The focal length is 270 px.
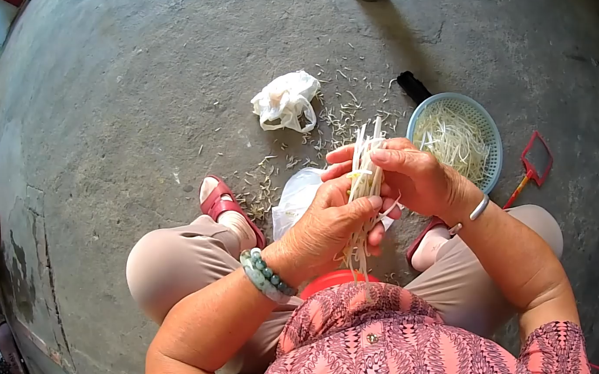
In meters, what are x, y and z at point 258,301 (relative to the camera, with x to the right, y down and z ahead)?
(-0.042, 0.114, 0.248)

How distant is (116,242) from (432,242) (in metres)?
1.03

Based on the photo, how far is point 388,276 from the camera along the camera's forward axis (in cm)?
69.7

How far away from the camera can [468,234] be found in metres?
0.26

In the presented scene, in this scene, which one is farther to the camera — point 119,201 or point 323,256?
point 119,201

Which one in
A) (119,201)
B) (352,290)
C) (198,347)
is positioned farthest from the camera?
(119,201)

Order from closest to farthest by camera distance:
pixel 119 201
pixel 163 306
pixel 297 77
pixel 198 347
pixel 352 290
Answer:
1. pixel 198 347
2. pixel 163 306
3. pixel 352 290
4. pixel 297 77
5. pixel 119 201

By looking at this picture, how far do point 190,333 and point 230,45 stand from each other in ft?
2.63

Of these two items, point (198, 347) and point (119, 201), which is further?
point (119, 201)

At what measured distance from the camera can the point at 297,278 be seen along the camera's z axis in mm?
259

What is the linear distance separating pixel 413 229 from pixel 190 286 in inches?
23.96

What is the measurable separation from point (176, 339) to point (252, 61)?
742 millimetres

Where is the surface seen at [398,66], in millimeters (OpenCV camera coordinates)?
(288, -360, 698)

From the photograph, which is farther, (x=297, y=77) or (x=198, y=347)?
(x=297, y=77)

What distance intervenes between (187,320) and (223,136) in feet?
1.94

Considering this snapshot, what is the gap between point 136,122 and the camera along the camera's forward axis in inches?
30.93

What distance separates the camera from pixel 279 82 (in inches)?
27.47

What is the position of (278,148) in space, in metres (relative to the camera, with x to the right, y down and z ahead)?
(-0.057, -0.104, 0.725)

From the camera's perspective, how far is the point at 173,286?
0.27 metres

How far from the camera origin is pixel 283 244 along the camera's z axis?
0.848 feet

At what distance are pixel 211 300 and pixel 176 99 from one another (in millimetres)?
731

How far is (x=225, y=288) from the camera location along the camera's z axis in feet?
0.82

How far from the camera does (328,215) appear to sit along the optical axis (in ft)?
0.79
